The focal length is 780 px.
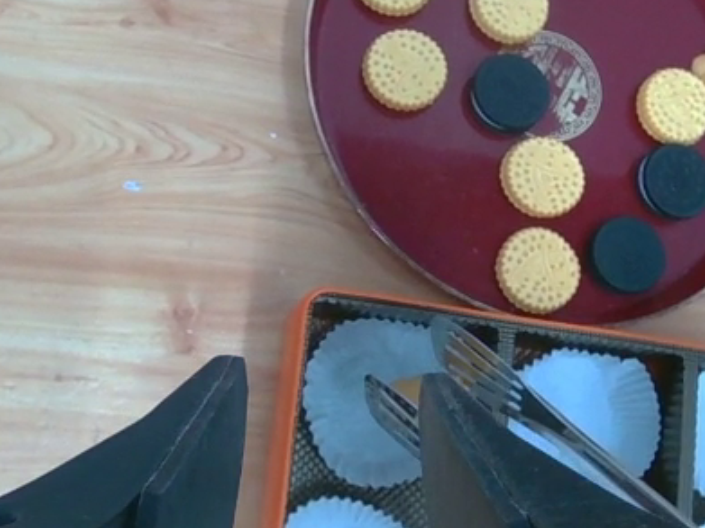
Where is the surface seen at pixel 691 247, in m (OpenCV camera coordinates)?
(0.203, -0.009, 0.470)

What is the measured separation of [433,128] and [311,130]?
7.1 cm

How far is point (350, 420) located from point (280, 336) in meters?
0.060

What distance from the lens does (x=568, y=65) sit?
48.0 cm

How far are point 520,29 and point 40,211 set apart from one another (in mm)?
293

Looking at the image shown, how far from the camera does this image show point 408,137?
450 millimetres

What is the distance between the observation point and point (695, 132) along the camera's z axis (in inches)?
18.76

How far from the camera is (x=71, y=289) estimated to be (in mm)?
401

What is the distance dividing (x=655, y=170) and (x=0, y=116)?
371mm

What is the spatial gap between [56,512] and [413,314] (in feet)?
1.068

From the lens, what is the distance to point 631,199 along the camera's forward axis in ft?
1.540

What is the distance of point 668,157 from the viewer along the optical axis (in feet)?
1.538

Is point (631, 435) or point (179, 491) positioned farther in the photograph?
point (631, 435)

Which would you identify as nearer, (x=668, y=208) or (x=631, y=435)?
(x=631, y=435)

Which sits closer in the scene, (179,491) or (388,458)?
(179,491)

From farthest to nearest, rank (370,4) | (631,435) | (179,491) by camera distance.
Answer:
(370,4), (631,435), (179,491)

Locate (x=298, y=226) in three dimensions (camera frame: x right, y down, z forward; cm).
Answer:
(-3.0, -2.1, 43.2)

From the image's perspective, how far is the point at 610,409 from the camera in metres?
0.423

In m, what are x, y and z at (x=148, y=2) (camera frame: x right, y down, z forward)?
(-0.115, -0.147, 0.439)

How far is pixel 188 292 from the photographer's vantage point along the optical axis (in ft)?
1.354

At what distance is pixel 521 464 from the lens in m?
0.095

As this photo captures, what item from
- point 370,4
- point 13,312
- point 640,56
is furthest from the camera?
point 640,56

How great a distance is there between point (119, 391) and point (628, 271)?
11.36 inches
